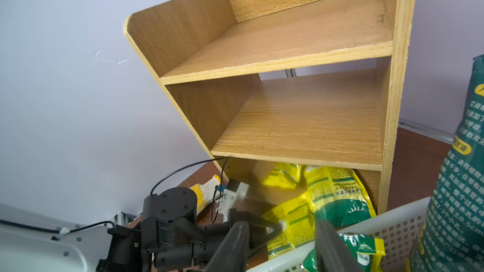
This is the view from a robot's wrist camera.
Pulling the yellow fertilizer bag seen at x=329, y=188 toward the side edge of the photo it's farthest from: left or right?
Left.
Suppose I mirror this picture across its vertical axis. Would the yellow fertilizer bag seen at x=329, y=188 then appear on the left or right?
Left.
